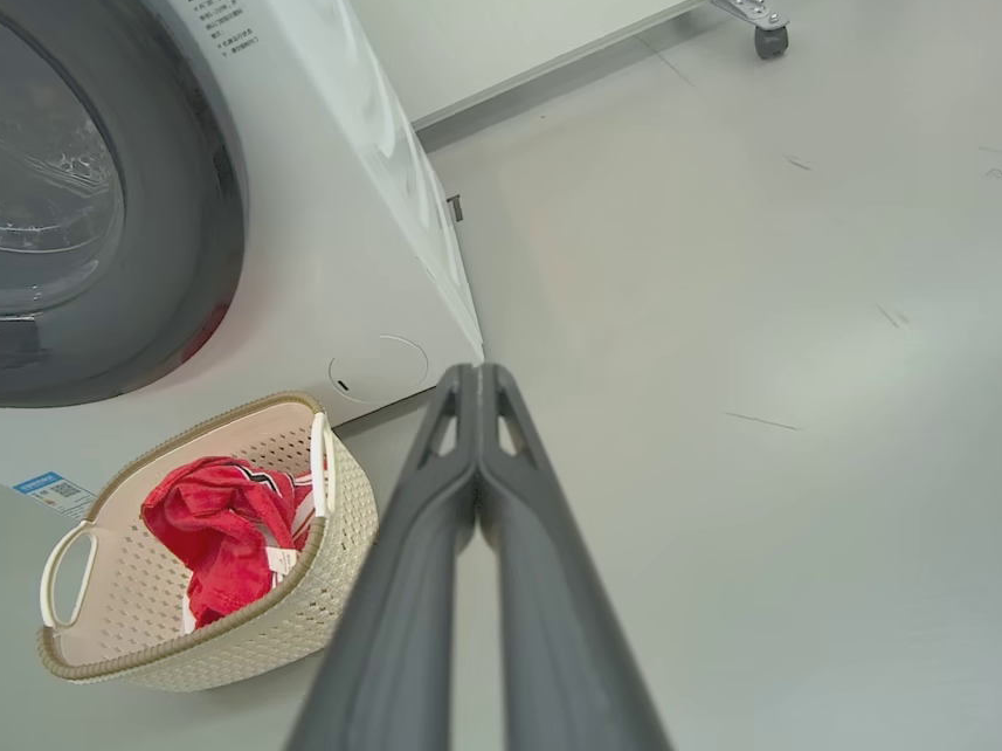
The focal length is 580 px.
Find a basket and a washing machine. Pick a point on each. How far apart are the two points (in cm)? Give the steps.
Basket: at (218, 661), depth ≈ 49.0 cm
Washing machine: at (77, 214), depth ≈ 49.1 cm
Difference across the image ≈ 40.4 cm
Depth difference = 49.1 - 49.0 = 0.1 cm
Distance = √(difference across the image² + depth difference²) = √(40.4² + 0.1²) = 40.4 cm
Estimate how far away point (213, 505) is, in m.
0.494
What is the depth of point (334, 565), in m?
0.482
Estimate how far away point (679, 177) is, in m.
0.799
